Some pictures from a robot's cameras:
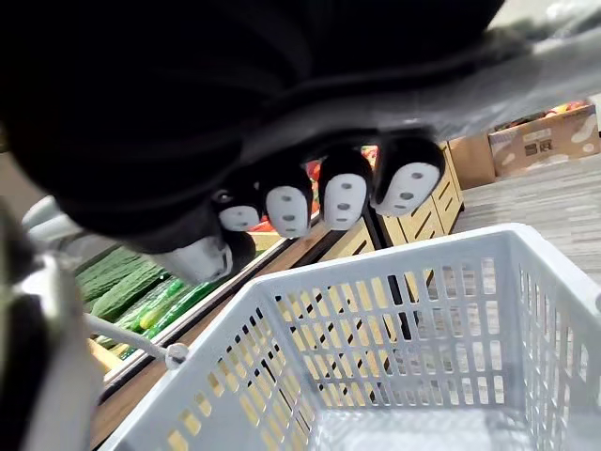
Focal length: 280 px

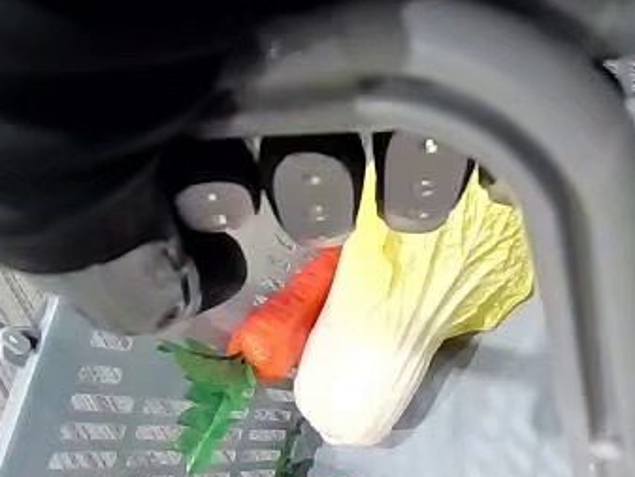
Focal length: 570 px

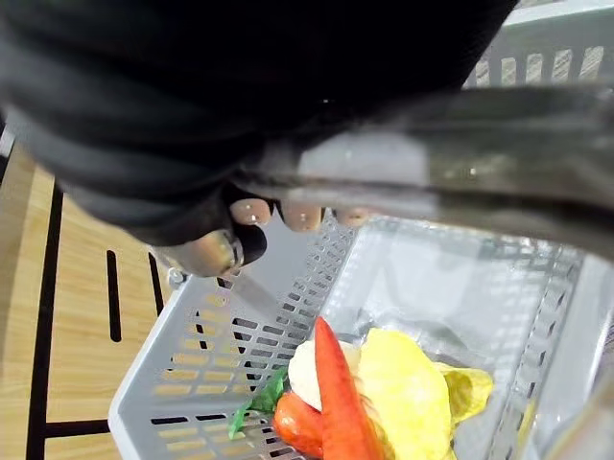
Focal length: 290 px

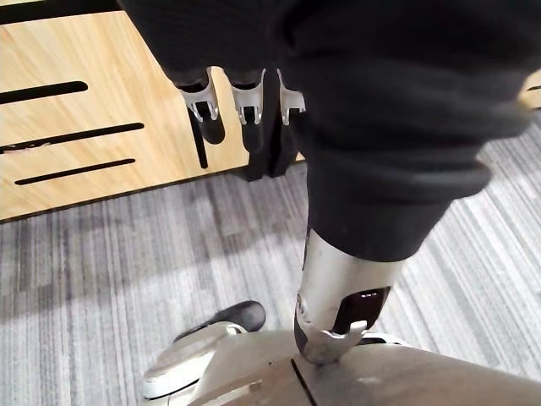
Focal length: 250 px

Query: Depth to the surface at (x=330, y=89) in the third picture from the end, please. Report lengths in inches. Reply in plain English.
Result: The camera is separated from the surface at (x=330, y=89) in the third picture from the end by 2.6 inches.
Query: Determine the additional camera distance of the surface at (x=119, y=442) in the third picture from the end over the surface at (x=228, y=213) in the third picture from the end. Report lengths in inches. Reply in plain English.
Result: Subtracting the depth of the surface at (x=228, y=213) in the third picture from the end from that of the surface at (x=119, y=442) in the third picture from the end gives 8.4 inches.
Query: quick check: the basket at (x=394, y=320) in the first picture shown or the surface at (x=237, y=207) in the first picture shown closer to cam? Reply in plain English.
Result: Weighing the basket at (x=394, y=320) in the first picture shown against the surface at (x=237, y=207) in the first picture shown for camera distance, the nearer is the surface at (x=237, y=207) in the first picture shown.
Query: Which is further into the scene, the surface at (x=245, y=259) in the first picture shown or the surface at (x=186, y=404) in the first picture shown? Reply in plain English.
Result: Of the two, the surface at (x=245, y=259) in the first picture shown and the surface at (x=186, y=404) in the first picture shown, the farther is the surface at (x=186, y=404) in the first picture shown.
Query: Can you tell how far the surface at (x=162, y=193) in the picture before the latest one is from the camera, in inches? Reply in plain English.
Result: The distance from the camera to the surface at (x=162, y=193) in the picture before the latest one is 2.5 inches.
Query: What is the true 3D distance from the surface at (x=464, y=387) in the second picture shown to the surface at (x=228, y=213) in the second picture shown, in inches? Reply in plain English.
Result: Going straight from the surface at (x=464, y=387) in the second picture shown to the surface at (x=228, y=213) in the second picture shown covers 12.8 inches.
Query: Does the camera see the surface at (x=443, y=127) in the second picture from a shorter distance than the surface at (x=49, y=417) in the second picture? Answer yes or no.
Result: yes
